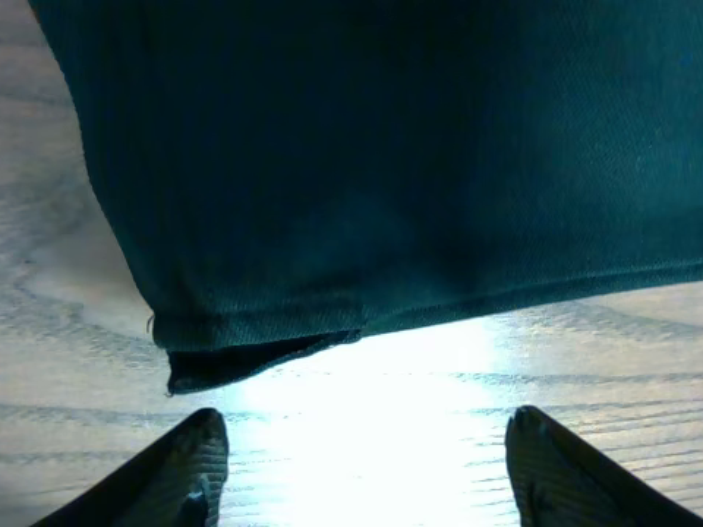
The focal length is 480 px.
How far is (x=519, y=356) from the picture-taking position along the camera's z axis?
0.420 ft

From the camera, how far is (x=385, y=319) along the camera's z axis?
0.113m

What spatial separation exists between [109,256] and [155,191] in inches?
0.75

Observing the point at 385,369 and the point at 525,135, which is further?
the point at 385,369

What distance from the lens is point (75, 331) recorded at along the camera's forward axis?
0.113 metres

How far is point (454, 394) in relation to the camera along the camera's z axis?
0.430ft

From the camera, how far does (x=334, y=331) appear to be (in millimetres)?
110

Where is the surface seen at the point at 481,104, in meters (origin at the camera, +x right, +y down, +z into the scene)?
(0.027, -0.033, 0.098)

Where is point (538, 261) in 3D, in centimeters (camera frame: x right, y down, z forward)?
(4.4, -0.1, 11.1)

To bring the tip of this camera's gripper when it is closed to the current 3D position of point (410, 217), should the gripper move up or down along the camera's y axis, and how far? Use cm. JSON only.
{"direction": "up", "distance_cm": 4.4}

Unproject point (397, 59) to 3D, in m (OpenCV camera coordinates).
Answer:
(0.009, -0.041, 0.094)

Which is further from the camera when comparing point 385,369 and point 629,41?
point 385,369

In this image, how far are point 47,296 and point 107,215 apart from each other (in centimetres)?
2.5

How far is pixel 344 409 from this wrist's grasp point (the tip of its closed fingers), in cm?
3.5

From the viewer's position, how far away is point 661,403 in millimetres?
141

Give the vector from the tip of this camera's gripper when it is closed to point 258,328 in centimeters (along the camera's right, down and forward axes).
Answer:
(-2.3, -1.9, 1.1)

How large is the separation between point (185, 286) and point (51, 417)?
0.179 ft

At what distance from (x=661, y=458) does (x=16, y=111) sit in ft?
0.652

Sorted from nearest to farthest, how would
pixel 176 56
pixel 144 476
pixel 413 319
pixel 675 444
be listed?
pixel 144 476 < pixel 176 56 < pixel 413 319 < pixel 675 444

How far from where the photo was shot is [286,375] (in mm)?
123

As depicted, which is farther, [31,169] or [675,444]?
[675,444]

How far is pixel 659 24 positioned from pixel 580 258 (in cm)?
5.2

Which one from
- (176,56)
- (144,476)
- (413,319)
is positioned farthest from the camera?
(413,319)

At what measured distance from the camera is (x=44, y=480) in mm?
130

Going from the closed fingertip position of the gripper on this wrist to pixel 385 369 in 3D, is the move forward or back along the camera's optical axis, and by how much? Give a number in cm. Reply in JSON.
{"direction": "forward", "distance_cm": 3.0}

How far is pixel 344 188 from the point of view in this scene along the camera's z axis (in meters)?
0.104
